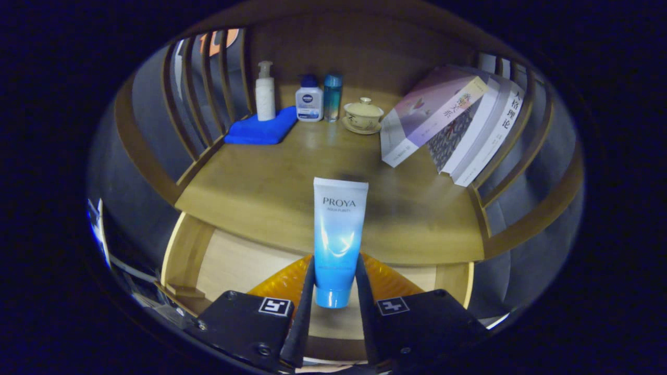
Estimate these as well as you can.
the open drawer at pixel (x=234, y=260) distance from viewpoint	246 millimeters
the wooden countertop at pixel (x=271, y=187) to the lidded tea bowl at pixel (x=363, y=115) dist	226 millimeters
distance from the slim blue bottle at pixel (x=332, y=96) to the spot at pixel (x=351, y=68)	92 millimeters
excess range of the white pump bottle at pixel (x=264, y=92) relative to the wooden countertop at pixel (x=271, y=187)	54 millimeters
